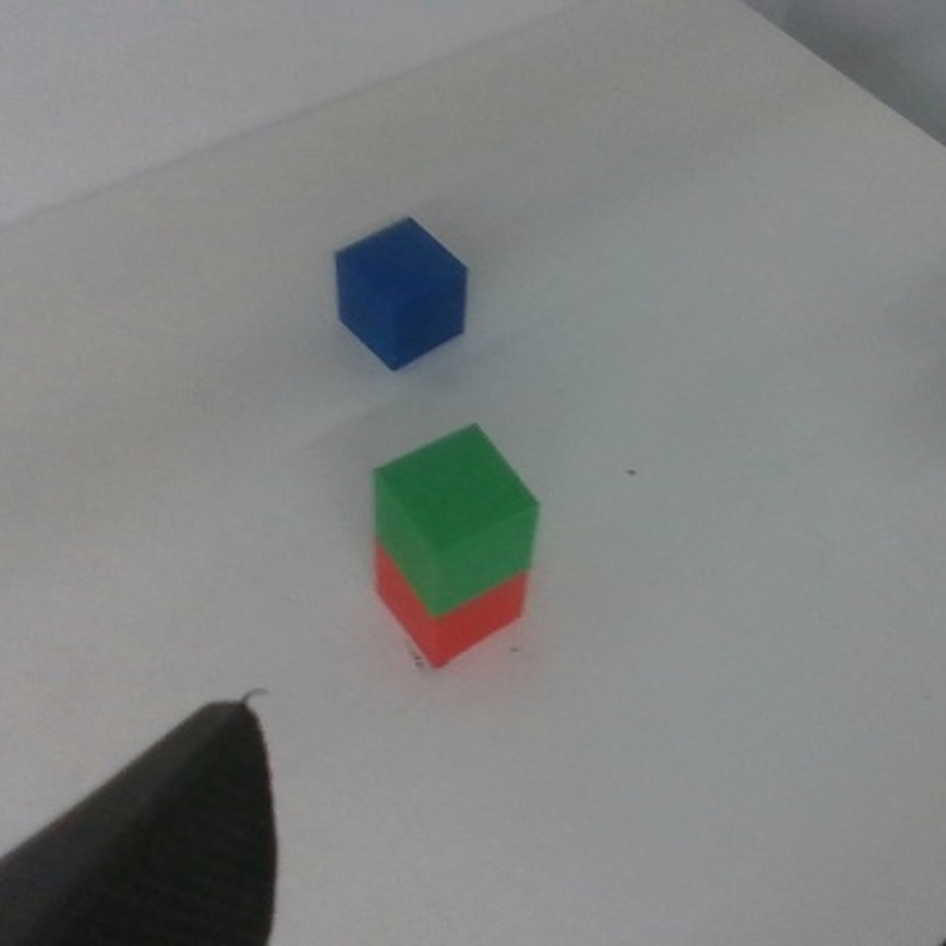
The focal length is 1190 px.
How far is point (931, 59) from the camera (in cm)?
97.4
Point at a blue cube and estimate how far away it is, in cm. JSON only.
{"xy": [398, 266], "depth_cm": 61.7}
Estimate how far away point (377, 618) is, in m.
0.555
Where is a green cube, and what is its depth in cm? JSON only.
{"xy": [455, 503], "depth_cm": 48.2}
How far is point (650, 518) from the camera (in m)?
0.601
